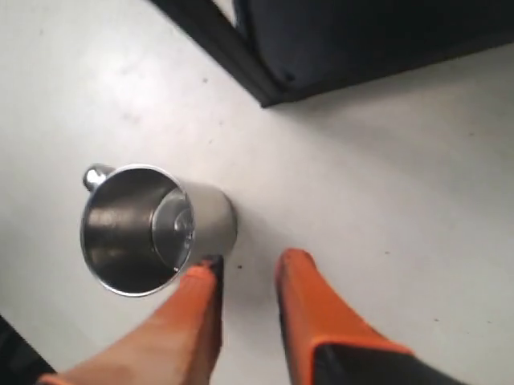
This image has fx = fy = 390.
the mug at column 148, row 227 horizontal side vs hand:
left
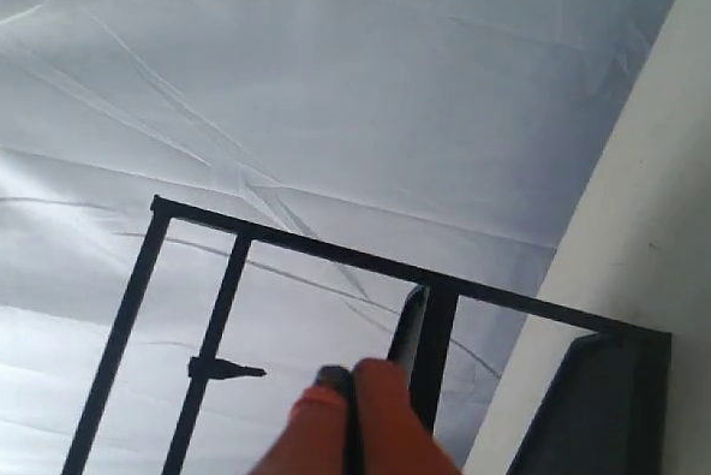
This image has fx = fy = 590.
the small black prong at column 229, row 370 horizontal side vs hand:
left
